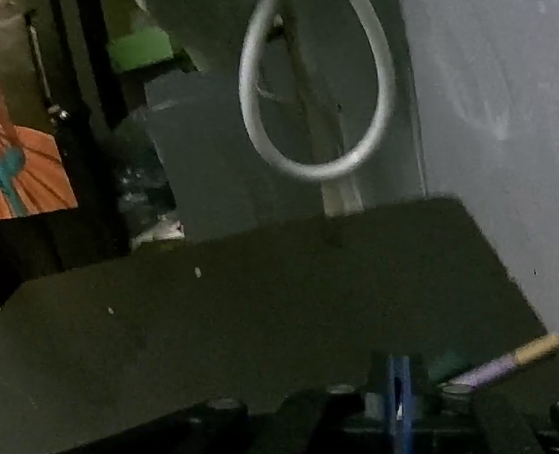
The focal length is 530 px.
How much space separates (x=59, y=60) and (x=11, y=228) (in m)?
0.69

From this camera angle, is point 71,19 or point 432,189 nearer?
point 432,189

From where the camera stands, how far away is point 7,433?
0.32 metres

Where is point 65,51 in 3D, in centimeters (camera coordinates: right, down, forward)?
(-68.4, -53.1, 150.6)

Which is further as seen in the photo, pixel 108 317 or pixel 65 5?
pixel 65 5

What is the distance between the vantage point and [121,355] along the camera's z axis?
0.38 metres

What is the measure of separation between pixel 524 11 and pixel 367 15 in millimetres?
372

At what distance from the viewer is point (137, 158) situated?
178.3cm

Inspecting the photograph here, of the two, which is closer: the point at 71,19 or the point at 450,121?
the point at 450,121

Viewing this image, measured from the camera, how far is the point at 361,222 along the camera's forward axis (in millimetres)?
480

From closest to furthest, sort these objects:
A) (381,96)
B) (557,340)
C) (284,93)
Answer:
(557,340) < (381,96) < (284,93)

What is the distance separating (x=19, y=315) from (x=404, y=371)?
0.49 meters

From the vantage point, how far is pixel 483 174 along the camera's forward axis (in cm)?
36.1

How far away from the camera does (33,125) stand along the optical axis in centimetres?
160.5

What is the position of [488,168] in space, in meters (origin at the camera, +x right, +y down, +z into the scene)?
(0.142, -0.041, 0.345)

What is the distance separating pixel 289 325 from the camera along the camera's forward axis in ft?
1.17

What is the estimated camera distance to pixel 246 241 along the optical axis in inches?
20.05

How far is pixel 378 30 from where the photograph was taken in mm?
568

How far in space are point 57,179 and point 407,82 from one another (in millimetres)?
1373

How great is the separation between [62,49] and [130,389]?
1.45m

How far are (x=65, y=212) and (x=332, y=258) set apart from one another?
1.49m

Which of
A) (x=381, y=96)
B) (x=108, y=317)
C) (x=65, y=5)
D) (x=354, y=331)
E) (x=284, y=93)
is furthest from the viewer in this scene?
(x=65, y=5)

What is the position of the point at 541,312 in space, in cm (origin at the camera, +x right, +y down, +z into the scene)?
(15.1, 5.1, 28.2)
